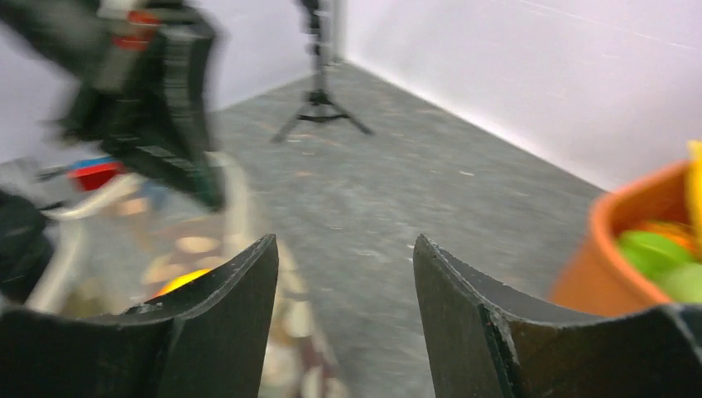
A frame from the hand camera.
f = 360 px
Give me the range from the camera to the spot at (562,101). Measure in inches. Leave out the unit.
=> 25.4
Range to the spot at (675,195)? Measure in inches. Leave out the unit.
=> 15.7
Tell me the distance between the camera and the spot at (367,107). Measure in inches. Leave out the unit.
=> 30.2
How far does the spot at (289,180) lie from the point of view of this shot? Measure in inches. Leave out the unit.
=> 23.5
